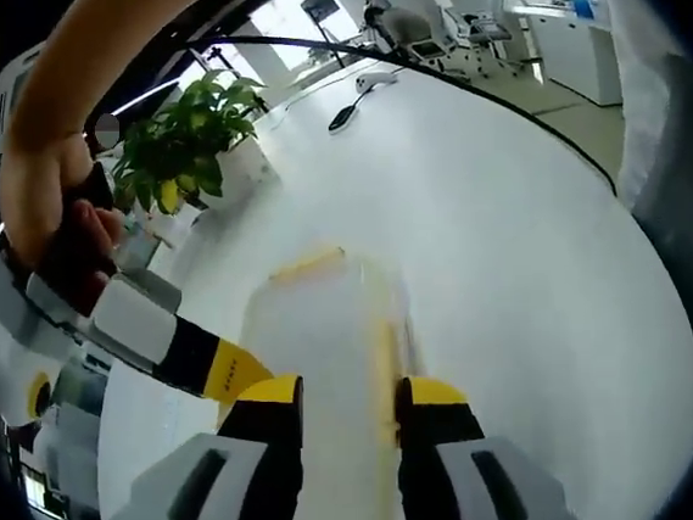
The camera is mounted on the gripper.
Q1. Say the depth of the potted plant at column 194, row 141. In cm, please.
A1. Approximately 39.0 cm.

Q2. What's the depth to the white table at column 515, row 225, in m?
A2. Approximately 0.190 m.

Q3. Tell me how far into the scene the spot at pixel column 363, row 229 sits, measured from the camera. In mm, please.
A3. Approximately 286 mm.

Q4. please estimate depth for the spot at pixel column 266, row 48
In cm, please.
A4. Approximately 384.8 cm.

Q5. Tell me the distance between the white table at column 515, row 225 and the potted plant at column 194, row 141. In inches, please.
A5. Approximately 20.5 in.

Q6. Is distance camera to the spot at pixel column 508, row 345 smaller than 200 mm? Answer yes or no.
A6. Yes.

